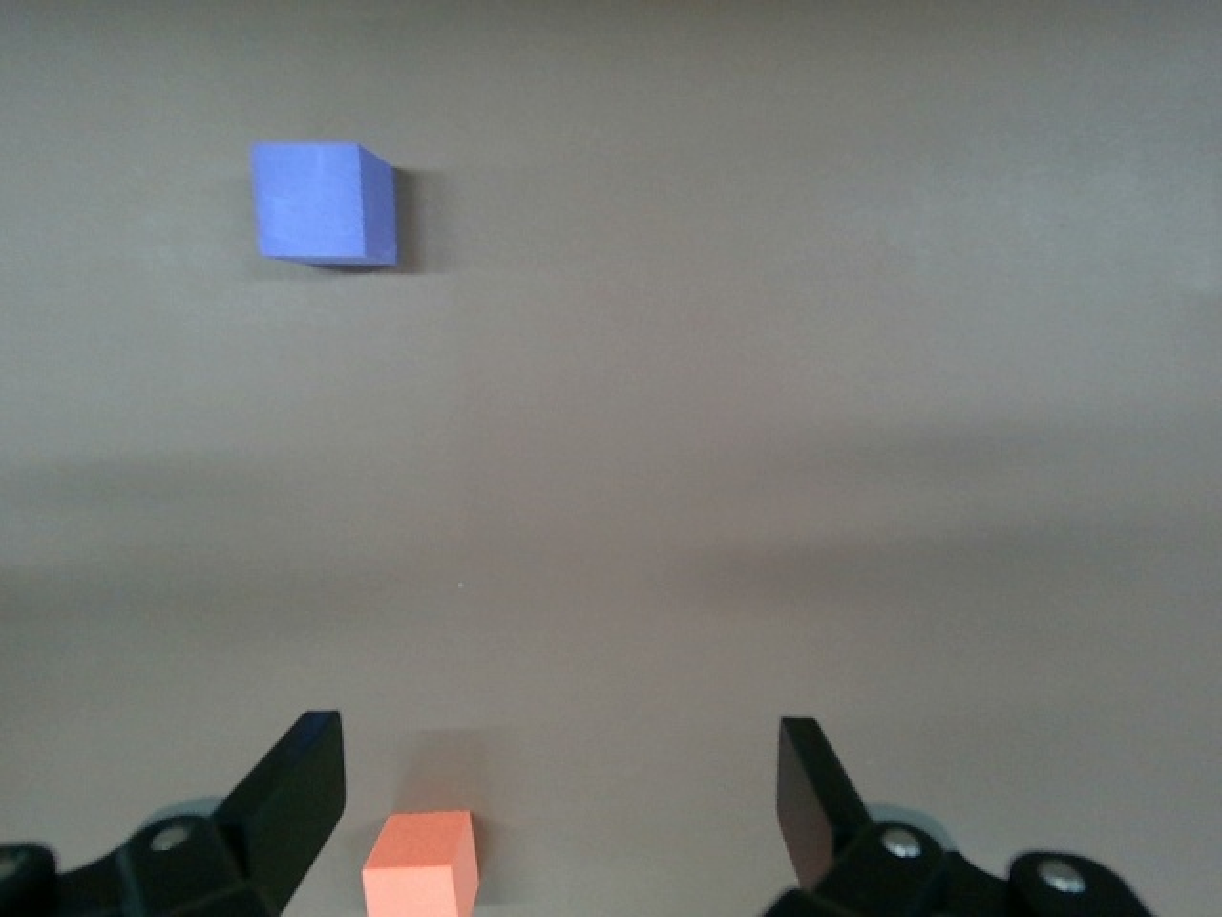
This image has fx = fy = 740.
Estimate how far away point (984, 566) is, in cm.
50.4
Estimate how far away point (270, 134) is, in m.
0.45
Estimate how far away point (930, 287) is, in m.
0.47
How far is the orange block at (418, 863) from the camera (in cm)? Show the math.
Real span ≈ 8.0 cm
Edge pixels: (365, 863), (476, 863)
Span in pixels = 476 − 365 = 111 px
Distance from the camera = focal length × real span ÷ span in pixels = 740 × 8.0 ÷ 111 = 53.3 cm
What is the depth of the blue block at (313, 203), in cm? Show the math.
Real span ≈ 7.8 cm
Edge pixels: (254, 203), (394, 203)
Span in pixels = 394 − 254 = 140 px
Distance from the camera = focal length × real span ÷ span in pixels = 740 × 7.8 ÷ 140 = 41.2 cm
